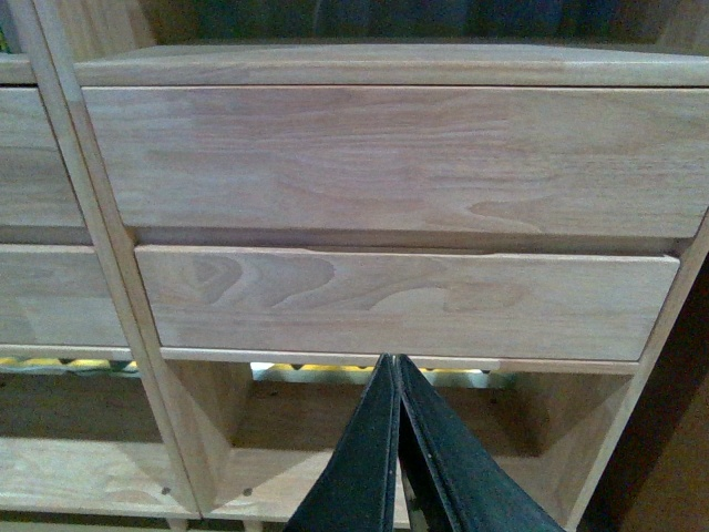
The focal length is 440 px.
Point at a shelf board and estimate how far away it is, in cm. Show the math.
Position in the image: (18, 74)
Edge pixels: (18, 54), (18, 83)
Apparent size = 83 - 54 = 29 px
Actual size ~ 2.2 cm
Distance from the camera = focal length * actual size / apparent size = 440 * 2.2 / 29 = 33.4 cm
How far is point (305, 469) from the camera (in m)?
0.772
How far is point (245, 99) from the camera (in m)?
0.361
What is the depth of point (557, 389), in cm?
71.0
